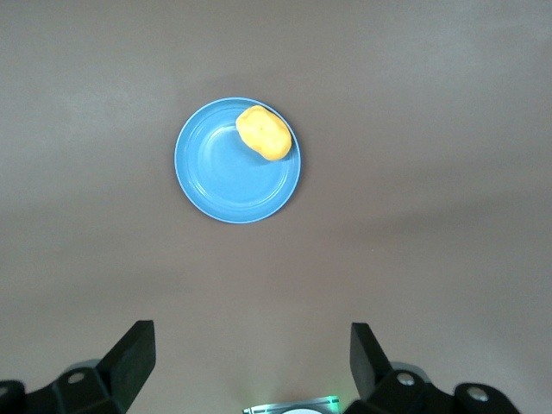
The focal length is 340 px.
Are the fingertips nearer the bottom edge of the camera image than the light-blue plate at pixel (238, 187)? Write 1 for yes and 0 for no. 1.
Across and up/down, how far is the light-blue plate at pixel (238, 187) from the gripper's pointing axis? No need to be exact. To center the light-blue plate at pixel (238, 187) on the tool axis, the gripper moves 2 in left and 2 in up.
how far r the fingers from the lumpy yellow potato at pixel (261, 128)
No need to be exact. The lumpy yellow potato at pixel (261, 128) is 14 in away.
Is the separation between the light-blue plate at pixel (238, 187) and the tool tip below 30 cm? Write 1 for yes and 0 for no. 0
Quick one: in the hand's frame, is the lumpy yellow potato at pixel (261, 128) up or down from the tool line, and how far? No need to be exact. The gripper's vertical error to the lumpy yellow potato at pixel (261, 128), expressed in its own frame, is 5 in up.
